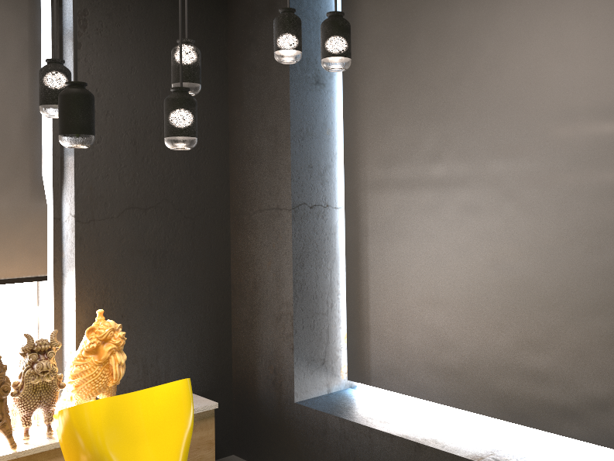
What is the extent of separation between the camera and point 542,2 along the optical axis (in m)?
3.40

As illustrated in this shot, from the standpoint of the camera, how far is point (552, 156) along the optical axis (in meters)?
3.40

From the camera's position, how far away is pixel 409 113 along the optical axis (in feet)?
13.5

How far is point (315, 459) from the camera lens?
166 inches

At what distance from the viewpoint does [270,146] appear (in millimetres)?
4452

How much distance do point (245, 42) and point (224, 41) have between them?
0.70 feet

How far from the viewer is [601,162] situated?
321cm

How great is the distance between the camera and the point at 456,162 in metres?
3.85

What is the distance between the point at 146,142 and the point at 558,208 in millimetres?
2540

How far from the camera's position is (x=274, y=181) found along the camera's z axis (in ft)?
14.6

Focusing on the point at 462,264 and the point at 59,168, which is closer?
the point at 462,264

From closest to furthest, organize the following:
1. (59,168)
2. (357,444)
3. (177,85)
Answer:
(357,444), (59,168), (177,85)

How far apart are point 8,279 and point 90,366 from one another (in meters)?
0.83

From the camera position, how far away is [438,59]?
12.8ft

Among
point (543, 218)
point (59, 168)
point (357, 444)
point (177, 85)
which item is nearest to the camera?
point (543, 218)

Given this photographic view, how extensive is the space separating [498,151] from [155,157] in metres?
2.17

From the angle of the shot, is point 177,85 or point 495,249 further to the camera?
point 177,85

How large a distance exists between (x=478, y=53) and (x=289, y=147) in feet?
4.26

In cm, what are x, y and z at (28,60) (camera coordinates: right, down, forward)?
(-168, -102, 412)

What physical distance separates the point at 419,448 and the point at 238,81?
104 inches

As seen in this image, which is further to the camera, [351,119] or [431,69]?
[351,119]

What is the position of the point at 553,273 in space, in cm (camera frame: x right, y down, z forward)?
(124, 21, 343)

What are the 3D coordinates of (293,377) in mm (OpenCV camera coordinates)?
(-81, 918, 4357)
